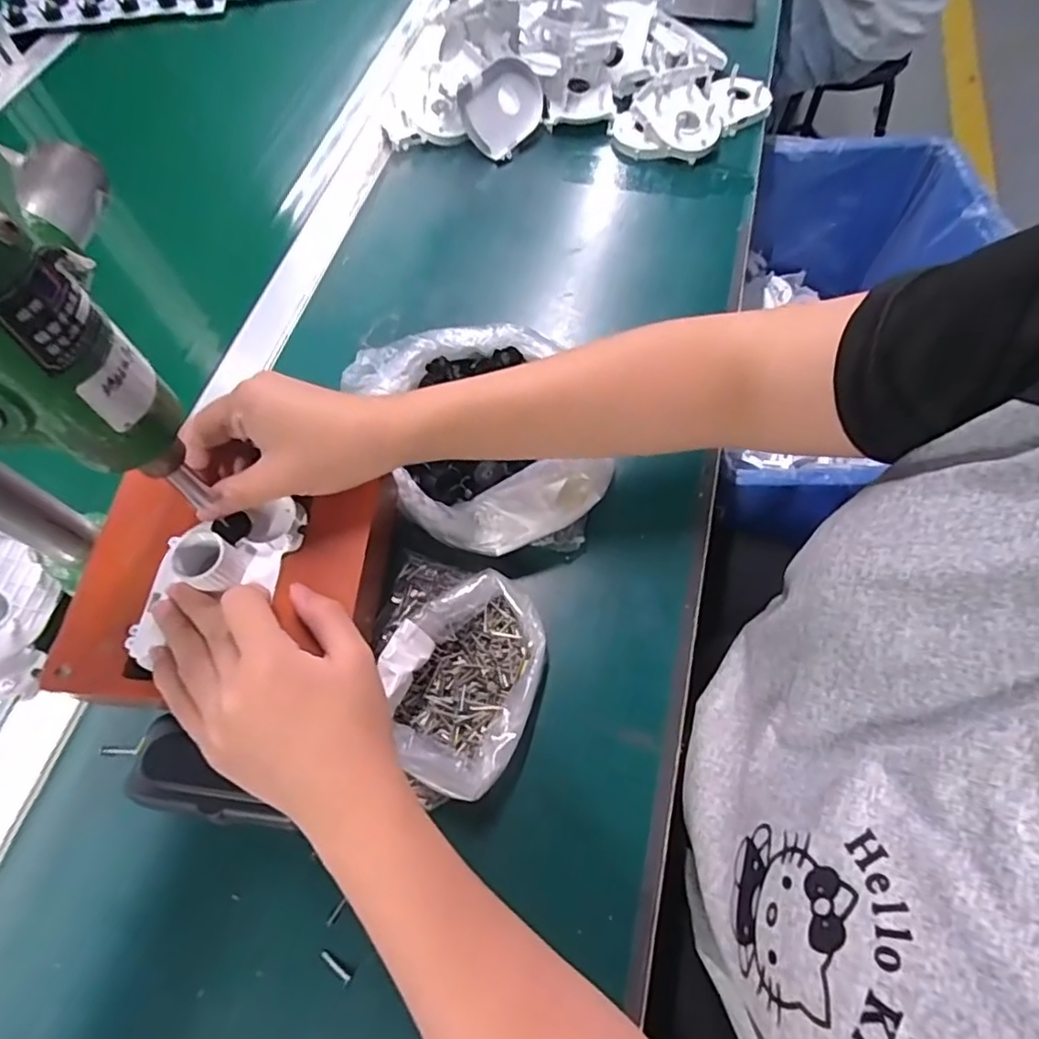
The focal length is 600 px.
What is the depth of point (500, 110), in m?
0.568
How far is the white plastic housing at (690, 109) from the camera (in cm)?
57.8
